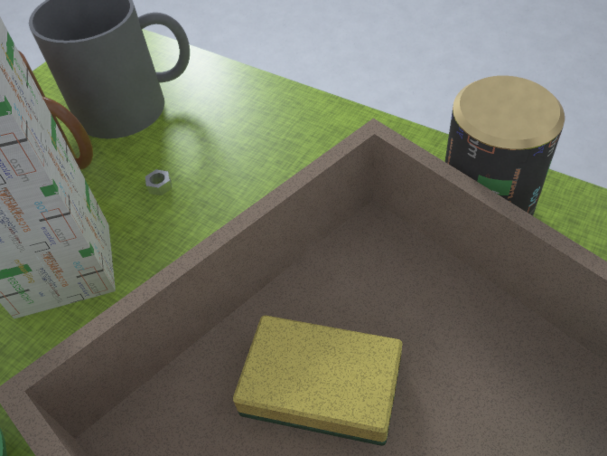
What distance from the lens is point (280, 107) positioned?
1.905 feet

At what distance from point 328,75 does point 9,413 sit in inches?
75.66

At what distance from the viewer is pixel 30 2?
256.3 centimetres

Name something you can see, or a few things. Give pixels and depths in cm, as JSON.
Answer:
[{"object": "can", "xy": [506, 137], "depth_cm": 37.6}, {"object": "mug", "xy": [106, 62], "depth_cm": 51.0}, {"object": "nut", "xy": [156, 178], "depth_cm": 52.6}, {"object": "sponge", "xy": [320, 379], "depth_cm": 37.2}]

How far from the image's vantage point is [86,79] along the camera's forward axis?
51.7 cm

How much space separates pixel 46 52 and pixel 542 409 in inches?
18.27

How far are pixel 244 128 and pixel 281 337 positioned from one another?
241 millimetres

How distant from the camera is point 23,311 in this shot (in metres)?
0.45

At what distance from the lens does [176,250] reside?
0.48 metres

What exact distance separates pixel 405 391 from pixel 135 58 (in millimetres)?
357

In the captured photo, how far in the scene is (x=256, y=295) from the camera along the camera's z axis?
1.457ft

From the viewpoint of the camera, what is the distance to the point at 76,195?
419 mm

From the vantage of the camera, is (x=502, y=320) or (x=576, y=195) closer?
(x=502, y=320)

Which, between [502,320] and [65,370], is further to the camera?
[502,320]

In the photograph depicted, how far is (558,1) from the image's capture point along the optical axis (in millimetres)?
2320

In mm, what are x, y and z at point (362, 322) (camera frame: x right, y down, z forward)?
(42, 67, 422)

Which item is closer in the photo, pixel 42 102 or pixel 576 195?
pixel 42 102

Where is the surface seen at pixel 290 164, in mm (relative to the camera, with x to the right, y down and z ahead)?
(-11, -56, 531)
